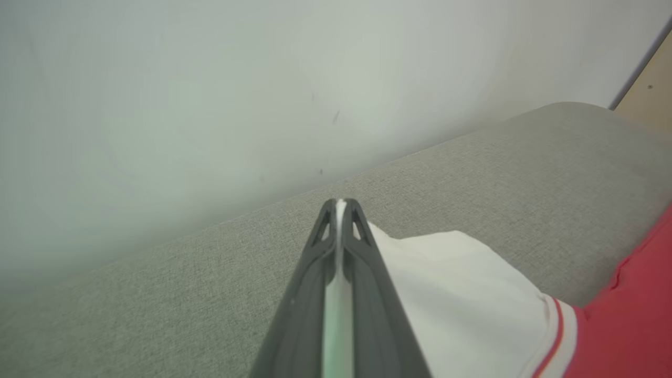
[request] In the actual world, the pale wall @ (210, 79) is how far from the spot at pixel (216, 252), in meters? Reply in plain English.
[reply] approx 0.178 m
[request] In the actual world, the spot at pixel (356, 69) is how far from the spot at pixel (261, 128), in meters? Reply in plain English.
[reply] approx 0.147 m
[request] In the actual world, the spot at pixel (65, 298) is how far from the spot at pixel (83, 49), in meters? Reply in plain English.
[reply] approx 0.199 m
[request] In the actual world, the spot at pixel (85, 81) is how far from the spot at pixel (456, 54), in meters? Reply in plain English.
[reply] approx 0.470 m
